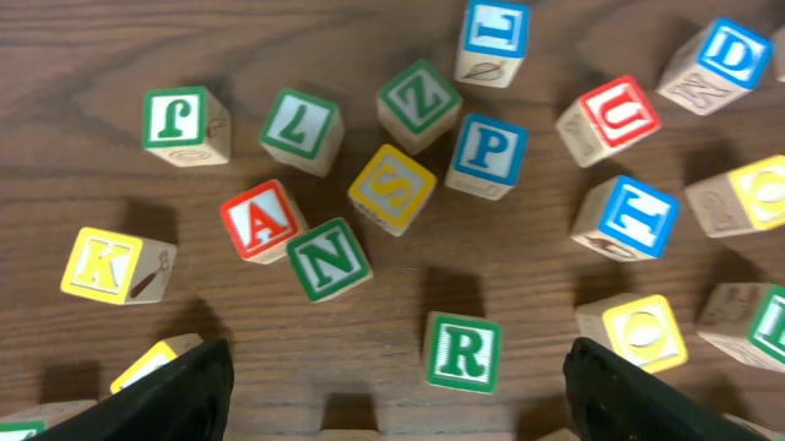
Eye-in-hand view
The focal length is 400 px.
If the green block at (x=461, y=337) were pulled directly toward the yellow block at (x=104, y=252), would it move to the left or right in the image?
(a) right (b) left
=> (b)
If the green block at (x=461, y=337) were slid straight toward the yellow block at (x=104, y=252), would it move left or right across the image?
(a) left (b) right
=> (a)
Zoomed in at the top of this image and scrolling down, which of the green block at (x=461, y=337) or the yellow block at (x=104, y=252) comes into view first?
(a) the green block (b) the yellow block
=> (b)
